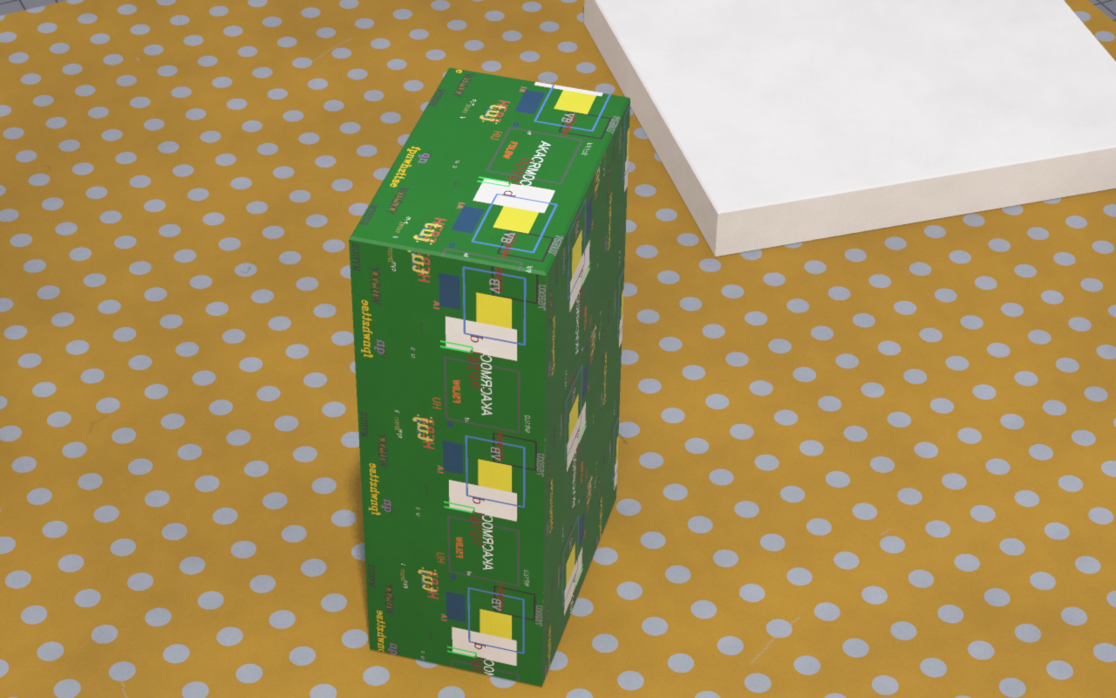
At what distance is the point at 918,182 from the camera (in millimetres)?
1009

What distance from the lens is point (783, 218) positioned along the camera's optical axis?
39.40 inches

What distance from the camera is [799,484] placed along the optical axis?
0.90 metres

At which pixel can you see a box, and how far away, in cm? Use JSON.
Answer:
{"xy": [490, 369], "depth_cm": 74.3}

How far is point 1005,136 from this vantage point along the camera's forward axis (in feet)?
3.38

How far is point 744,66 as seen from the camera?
1.07 m

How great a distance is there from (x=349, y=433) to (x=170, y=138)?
8.14 inches

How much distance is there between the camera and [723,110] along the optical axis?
3.426 ft

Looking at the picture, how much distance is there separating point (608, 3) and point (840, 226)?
168 millimetres

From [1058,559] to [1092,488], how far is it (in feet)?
0.13

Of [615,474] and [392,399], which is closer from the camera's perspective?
[392,399]

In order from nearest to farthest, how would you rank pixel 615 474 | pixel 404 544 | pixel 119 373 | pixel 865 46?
pixel 404 544 → pixel 615 474 → pixel 119 373 → pixel 865 46

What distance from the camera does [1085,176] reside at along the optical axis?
1033 mm

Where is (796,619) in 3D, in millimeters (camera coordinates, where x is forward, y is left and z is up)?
(849, -80, -91)

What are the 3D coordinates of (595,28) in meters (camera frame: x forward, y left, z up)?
(1.119, -0.016, 0.142)

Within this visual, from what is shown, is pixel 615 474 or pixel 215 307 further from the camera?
pixel 215 307

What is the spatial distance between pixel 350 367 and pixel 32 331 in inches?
4.87

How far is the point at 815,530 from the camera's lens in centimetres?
88.2
